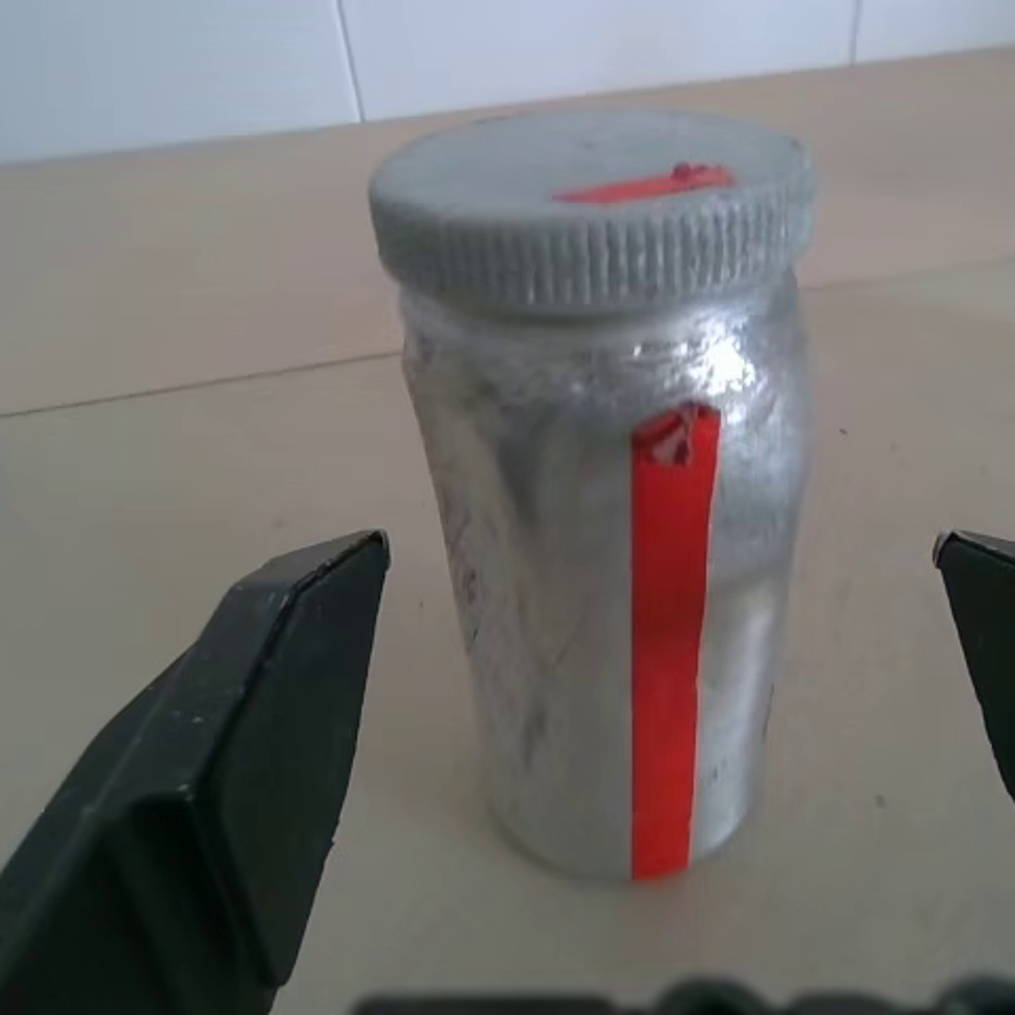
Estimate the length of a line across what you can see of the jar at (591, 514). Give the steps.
Real span: about 12.0 cm
Opposite edges: (591, 111), (591, 876)
Span in the image = 876 - 111 = 765 px
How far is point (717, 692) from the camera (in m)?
0.12
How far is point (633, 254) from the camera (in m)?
0.08
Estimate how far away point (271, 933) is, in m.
0.07
